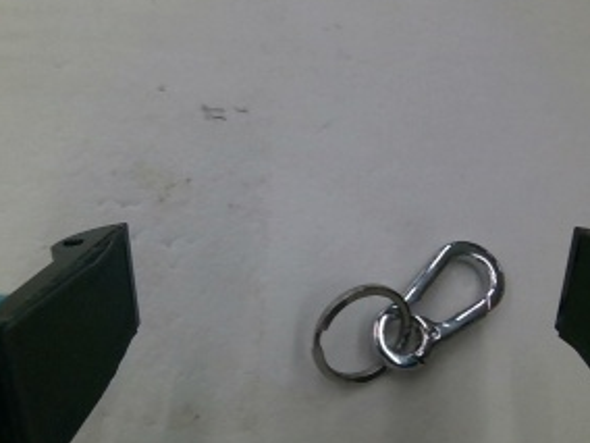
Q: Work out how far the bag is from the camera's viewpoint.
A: not in the image
Q: Tell me the distance between the camera and the point at (501, 323).
A: roughly 137 mm
Q: Guess how far the snap clip is from the lens.
A: roughly 127 mm
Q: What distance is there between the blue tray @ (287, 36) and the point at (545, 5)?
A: blue tray not visible
